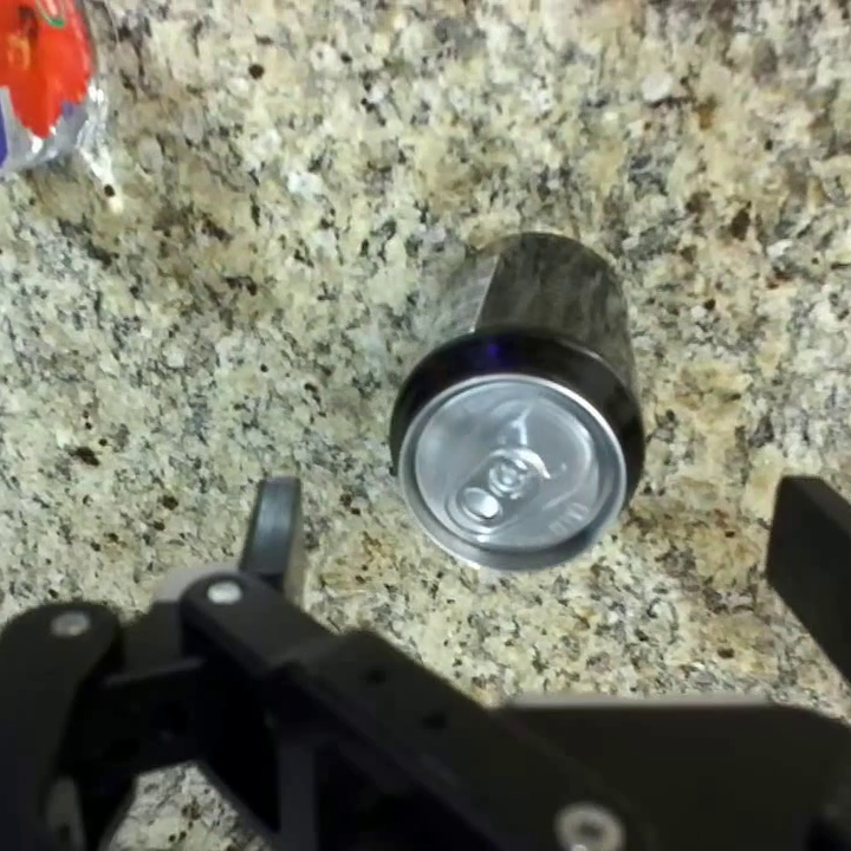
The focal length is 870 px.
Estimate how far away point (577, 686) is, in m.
0.39
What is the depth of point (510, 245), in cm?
28.3
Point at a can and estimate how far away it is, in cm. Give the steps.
Location: (514, 439)
Opposite edges: (390, 419), (636, 387)
Size in the image = √((636 - 390)² + (419 - 387)²) = 248 px
Physical size ≈ 6.0 cm
Depth = focal length × physical size / size in the image = 870 × 6.0 / 248 = 21.0 cm
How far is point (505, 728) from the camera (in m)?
0.08
